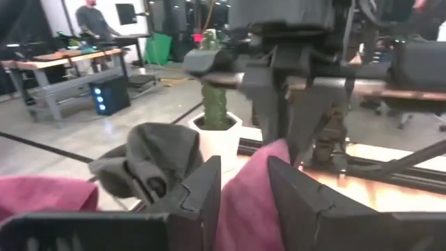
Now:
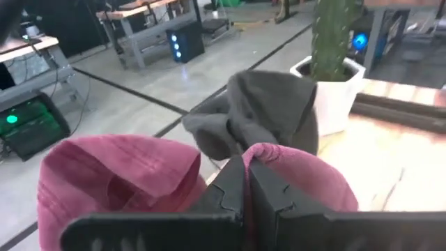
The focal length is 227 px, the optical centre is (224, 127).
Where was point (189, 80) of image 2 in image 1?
[111, 133]
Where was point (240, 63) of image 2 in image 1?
[165, 115]
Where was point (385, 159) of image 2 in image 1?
hidden
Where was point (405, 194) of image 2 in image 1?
hidden
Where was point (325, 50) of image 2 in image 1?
[211, 107]
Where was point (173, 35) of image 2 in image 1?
[96, 88]
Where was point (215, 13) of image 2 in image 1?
[142, 69]
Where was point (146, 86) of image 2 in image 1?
[60, 140]
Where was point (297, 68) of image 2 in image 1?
[194, 121]
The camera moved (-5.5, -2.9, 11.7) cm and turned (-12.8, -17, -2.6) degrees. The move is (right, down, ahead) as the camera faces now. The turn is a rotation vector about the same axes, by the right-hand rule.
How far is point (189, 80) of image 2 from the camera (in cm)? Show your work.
In image 1: (111, 133)
Lens distortion: small
Corrected for the turn = (111, 133) rotated by (12.8, 17, 2.6) degrees = (186, 80)
Shift in x = 186 - 189 = -3 px, too small to triangulate
Depth ~ 290.0 cm
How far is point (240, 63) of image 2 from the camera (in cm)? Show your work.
In image 1: (165, 115)
Lens distortion: small
Corrected for the turn = (165, 115) rotated by (12.8, 17, 2.6) degrees = (235, 62)
Shift in x = 235 - 240 = -5 px, too small to triangulate
Depth ~ 303.9 cm
